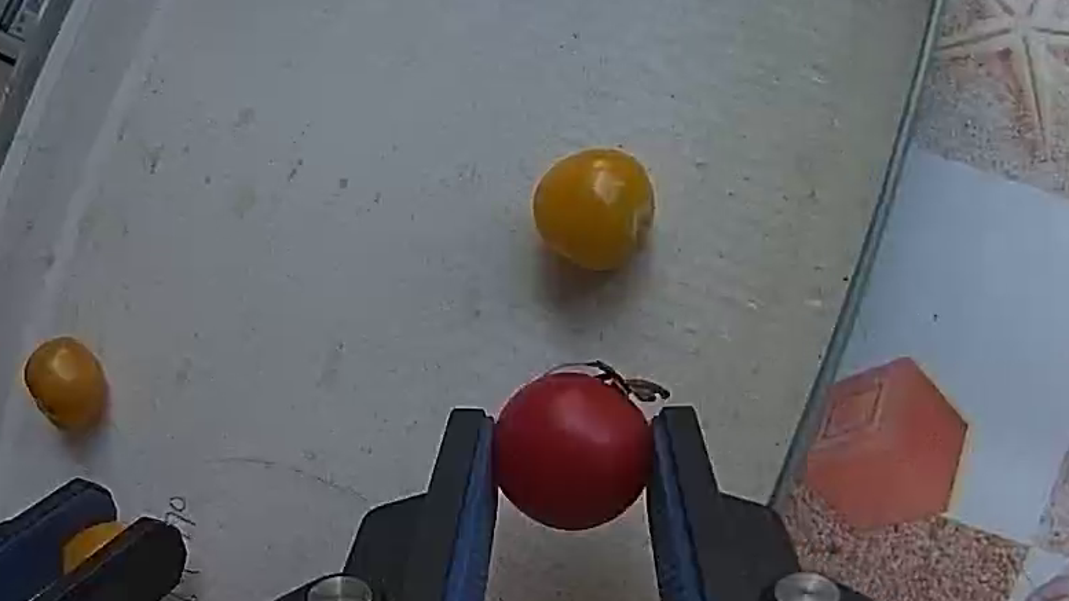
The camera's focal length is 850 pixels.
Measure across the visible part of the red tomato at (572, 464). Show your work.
True span ≈ 2.3 cm
Opposite edges: (569, 369), (575, 529)
Apparent span = √((575 − 569)² + (529 − 369)²) = 160 px
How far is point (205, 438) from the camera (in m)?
0.183
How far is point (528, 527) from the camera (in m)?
0.157
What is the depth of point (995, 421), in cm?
13.8
